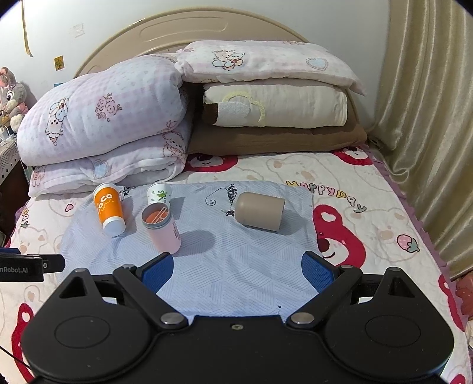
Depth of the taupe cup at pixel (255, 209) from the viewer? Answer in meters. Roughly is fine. Maybe 0.47m.
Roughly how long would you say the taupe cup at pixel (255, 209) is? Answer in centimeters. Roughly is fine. About 11cm.
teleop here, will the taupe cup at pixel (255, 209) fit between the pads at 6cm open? No
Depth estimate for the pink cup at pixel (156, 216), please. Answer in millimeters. 403mm from the camera.
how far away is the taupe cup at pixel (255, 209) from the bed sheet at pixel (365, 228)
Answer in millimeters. It comes to 317mm.
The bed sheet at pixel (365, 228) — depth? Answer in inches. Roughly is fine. That's 20in.
